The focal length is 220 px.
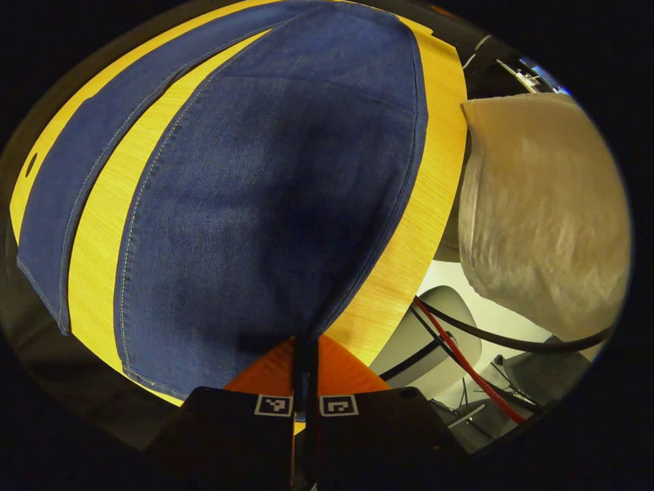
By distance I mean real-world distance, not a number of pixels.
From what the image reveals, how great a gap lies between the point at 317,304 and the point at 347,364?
0.134ft

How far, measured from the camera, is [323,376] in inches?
3.11

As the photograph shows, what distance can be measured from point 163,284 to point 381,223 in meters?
0.135

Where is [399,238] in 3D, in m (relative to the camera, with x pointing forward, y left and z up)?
(0.128, -0.045, 0.005)

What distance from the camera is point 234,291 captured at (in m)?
0.107

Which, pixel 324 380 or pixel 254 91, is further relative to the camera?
pixel 254 91

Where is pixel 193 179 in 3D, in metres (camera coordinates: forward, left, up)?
(0.100, 0.073, 0.043)

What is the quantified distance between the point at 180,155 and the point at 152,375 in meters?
0.180

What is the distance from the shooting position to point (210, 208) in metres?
0.103

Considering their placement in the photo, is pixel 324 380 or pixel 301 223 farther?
pixel 301 223

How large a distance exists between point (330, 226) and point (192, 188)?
8.1 centimetres

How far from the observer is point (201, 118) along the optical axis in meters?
0.103

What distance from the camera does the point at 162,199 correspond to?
9.8cm

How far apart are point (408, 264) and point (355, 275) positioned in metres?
0.038

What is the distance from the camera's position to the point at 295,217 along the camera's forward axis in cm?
11.1

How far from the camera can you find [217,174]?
4.01 inches

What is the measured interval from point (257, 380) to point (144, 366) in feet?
0.370

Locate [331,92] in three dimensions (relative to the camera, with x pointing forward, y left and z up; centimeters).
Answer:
(11.7, -0.7, 12.1)

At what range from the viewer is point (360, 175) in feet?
0.387

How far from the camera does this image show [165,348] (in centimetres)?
9.9
